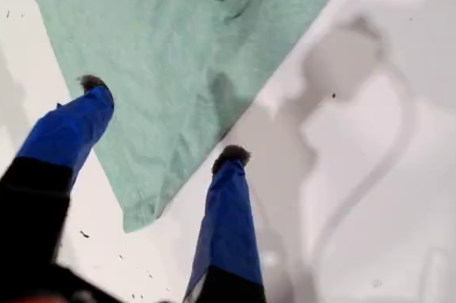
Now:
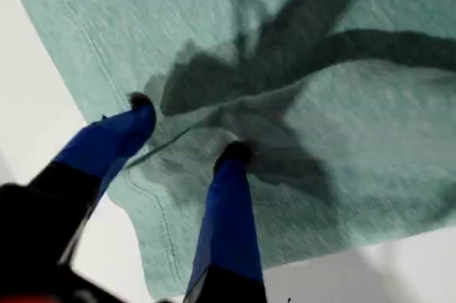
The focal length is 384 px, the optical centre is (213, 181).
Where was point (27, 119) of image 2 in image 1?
[48, 69]
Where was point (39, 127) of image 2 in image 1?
[55, 73]
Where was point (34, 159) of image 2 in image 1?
[47, 94]
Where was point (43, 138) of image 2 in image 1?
[56, 79]
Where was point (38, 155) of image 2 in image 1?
[50, 91]
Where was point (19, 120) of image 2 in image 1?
[43, 70]
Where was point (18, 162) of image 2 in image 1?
[34, 99]
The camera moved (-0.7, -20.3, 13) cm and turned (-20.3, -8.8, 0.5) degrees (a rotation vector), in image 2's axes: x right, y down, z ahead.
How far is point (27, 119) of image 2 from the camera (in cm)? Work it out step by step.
Same point in image 1: (48, 69)
Lens distortion: small
Corrected for the turn = (48, 69) rotated by (20.3, 8.8, -0.5) degrees = (89, -90)
Shift in y = -90 − 119 = -209 px
Pixels from centre = -90 − 181 = -271 px
Depth = (focal length × move down − pixels from centre × move ahead) ÷ shift = (384 × (-20.3) − (-271) × 13) ÷ (-209) = (-7795.2 − (-3523)) ÷ (-209) = -4272.2 ÷ (-209) = 20.4 cm
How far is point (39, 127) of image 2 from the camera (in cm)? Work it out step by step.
Same point in image 1: (55, 73)
Lens distortion: small
Corrected for the turn = (55, 73) rotated by (20.3, 8.8, -0.5) degrees = (97, -85)
Shift in y = -85 − 127 = -212 px
Pixels from centre = -85 − 181 = -266 px
Depth = (focal length × move down − pixels from centre × move ahead) ÷ shift = (384 × (-20.3) − (-266) × 13) ÷ (-212) = (-7795.2 − (-3458)) ÷ (-212) = -4337.2 ÷ (-212) = 20.5 cm
